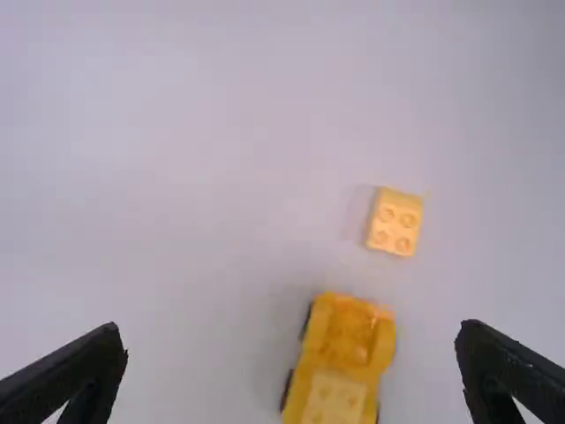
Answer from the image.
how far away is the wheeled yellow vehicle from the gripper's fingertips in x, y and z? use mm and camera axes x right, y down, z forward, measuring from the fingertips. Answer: 32, 46, 111
